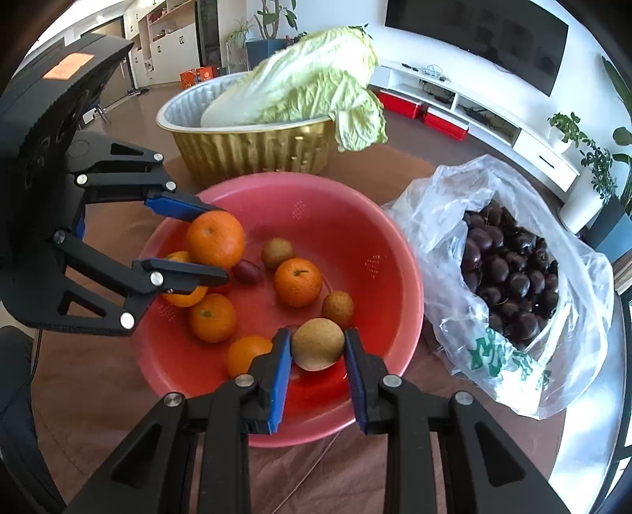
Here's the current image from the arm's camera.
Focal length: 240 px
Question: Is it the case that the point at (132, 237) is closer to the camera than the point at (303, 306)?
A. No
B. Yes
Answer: A

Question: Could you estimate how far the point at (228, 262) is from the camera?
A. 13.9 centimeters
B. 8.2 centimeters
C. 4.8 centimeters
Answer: A

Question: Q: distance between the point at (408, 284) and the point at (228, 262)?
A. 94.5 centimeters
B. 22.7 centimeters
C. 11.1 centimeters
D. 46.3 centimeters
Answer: C

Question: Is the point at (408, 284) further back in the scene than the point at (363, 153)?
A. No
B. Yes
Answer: A

